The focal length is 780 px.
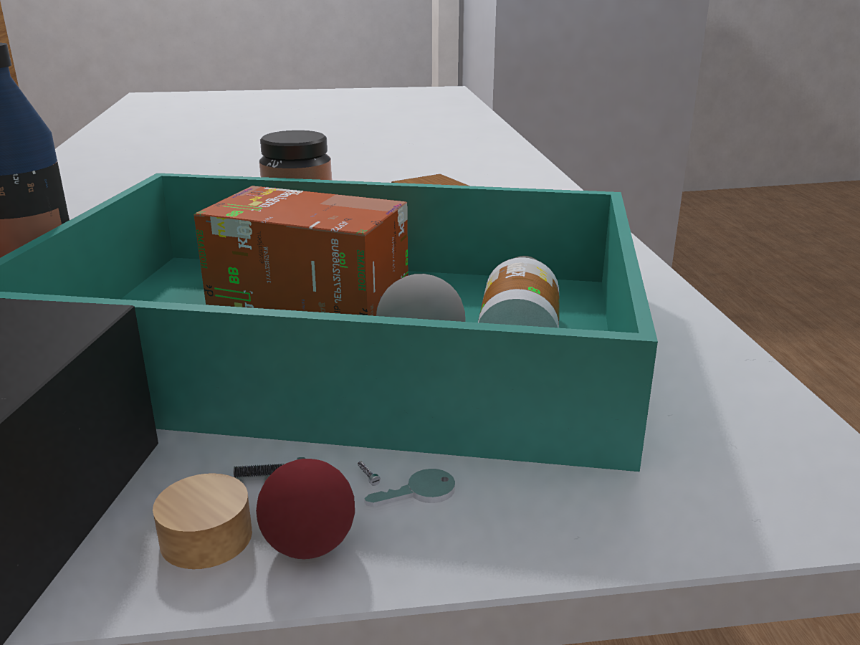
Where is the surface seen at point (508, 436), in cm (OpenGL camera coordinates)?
(4.1, -5.9, -40.7)

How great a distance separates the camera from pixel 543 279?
0.511 m

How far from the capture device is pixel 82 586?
1.084 feet

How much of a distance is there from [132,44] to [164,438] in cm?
258.4

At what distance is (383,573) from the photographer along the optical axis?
33.7cm

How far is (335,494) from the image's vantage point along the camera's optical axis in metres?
0.331

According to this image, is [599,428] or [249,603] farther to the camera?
[599,428]

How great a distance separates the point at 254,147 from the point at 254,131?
0.107m

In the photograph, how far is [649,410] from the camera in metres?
0.458

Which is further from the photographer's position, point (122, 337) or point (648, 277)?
point (648, 277)

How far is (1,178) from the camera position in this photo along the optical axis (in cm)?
50.2

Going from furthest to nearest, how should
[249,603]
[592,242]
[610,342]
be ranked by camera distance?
[592,242] → [610,342] → [249,603]

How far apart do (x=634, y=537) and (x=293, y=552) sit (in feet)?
0.504

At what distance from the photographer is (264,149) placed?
658 mm

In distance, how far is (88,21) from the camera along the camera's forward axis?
8.512ft

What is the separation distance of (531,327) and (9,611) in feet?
0.831

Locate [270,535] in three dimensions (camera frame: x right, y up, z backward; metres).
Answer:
(-0.067, -0.089, -0.328)

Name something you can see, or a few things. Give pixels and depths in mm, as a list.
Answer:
- bolt (372,476): 391 mm
- key (418,489): 385 mm
